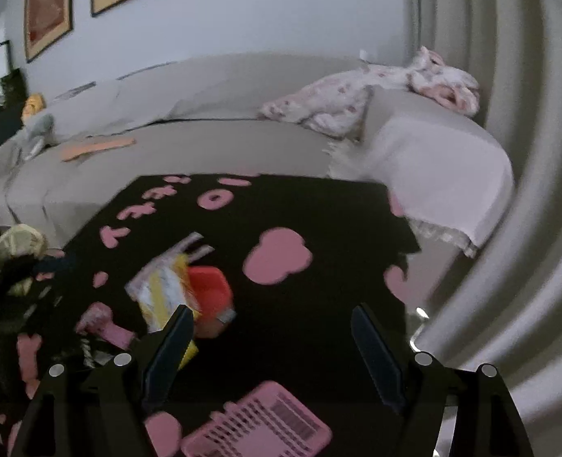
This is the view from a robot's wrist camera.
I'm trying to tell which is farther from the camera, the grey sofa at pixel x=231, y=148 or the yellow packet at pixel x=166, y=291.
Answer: the grey sofa
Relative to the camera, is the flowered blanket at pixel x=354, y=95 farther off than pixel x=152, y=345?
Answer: yes
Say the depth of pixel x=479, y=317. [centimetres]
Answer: 45.0 centimetres
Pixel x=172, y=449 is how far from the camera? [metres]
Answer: 0.124 metres
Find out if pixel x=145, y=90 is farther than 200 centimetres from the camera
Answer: no
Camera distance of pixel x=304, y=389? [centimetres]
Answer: 17.0 centimetres
